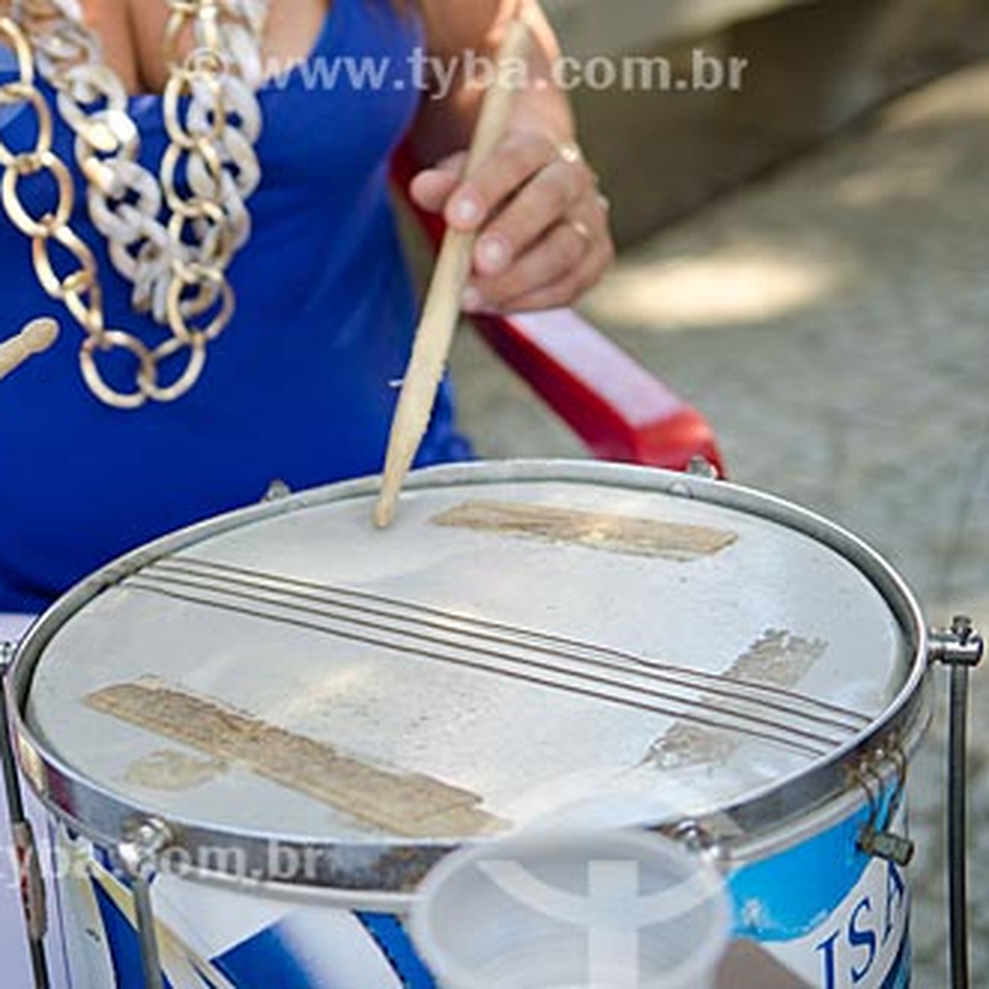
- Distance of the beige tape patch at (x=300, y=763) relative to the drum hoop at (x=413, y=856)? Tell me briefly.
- Around 9.2 cm, point to point.
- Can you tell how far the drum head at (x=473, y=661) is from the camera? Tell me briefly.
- Depth: 111.9 cm.
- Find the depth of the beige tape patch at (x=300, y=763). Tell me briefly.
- Around 106.1 cm.
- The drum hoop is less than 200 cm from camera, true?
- Yes.
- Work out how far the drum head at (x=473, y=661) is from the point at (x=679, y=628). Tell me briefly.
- I'd say 7.6 cm.
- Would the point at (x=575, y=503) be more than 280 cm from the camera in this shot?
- No.
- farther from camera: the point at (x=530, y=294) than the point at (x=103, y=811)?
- Yes.
